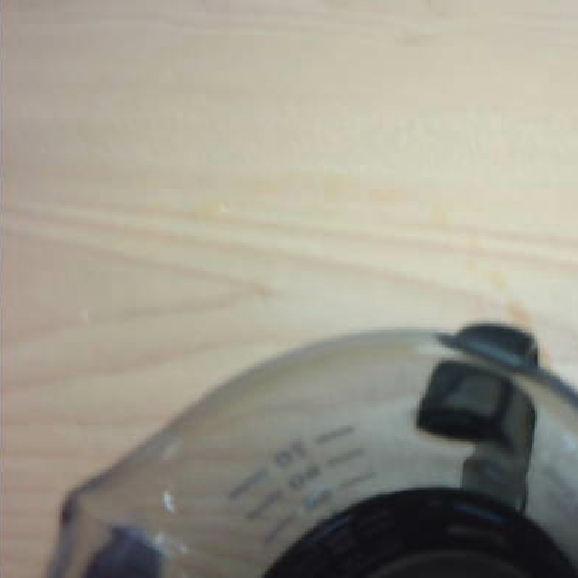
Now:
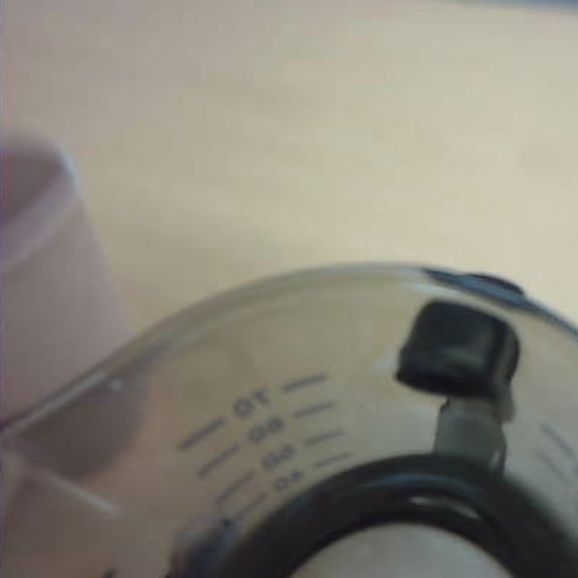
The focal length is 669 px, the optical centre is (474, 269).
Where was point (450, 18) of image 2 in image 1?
out of view
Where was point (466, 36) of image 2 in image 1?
out of view
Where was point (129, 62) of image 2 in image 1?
out of view
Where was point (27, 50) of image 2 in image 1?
out of view
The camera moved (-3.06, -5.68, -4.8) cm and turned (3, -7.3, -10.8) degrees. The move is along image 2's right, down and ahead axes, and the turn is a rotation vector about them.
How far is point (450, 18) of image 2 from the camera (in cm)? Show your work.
Match in image 1: out of view, so can't triangulate
Depth by eye ≈ 51.7 cm
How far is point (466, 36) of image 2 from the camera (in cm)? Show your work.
Match in image 1: out of view, so can't triangulate
Depth by eye ≈ 49.1 cm
